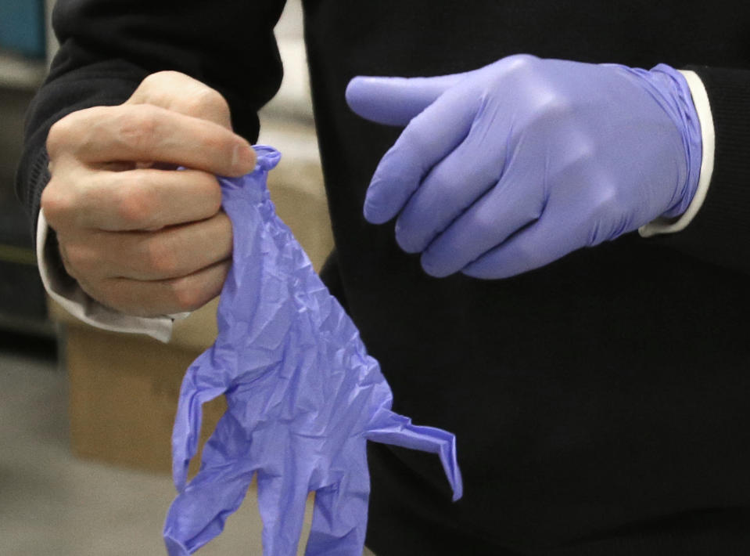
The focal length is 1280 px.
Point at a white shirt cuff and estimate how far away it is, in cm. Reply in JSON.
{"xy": [704, 163], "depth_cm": 60.5}
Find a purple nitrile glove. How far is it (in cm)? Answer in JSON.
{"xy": [528, 158], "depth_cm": 59.8}
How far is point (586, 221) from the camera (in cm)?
60.1
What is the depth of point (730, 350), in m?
0.69
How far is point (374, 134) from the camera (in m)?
0.75
